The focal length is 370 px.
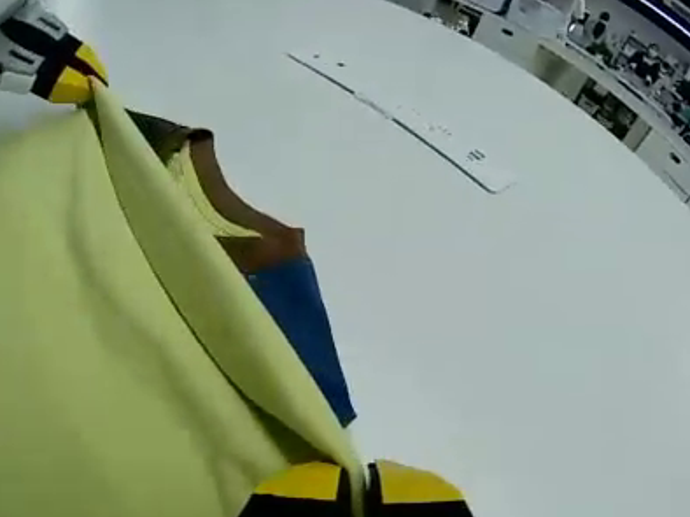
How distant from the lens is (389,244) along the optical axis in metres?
0.219

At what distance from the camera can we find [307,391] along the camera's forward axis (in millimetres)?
125

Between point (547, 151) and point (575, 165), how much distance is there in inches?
1.90

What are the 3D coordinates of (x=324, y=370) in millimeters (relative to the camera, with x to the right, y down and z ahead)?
(-9, 47, 152)

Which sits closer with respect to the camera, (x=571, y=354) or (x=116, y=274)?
(x=116, y=274)

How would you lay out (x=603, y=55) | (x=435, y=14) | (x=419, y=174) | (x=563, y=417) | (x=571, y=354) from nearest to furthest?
(x=563, y=417) < (x=571, y=354) < (x=419, y=174) < (x=435, y=14) < (x=603, y=55)

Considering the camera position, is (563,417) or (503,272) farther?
(503,272)

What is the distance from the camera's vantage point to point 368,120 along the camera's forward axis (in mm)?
318

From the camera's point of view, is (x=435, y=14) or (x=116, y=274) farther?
(x=435, y=14)

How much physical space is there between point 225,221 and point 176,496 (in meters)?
0.141

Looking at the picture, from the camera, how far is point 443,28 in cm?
76.4

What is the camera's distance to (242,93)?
306 millimetres

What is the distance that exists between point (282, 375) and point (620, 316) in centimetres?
26.8

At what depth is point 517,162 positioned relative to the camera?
13.62 inches

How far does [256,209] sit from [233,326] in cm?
9.2

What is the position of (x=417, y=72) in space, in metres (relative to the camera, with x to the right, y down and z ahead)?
(0.096, -0.253, 0.451)

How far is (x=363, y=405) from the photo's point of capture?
15.1 centimetres

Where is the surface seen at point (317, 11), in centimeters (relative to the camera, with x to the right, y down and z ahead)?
(-5.4, -47.9, 59.8)

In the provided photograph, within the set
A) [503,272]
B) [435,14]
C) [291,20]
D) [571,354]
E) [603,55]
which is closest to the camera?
[571,354]

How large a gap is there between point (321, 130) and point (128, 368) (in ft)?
0.751

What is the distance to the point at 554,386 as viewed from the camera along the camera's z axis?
0.179m

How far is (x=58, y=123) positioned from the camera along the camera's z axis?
22.0cm

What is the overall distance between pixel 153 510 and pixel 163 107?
11.43 inches
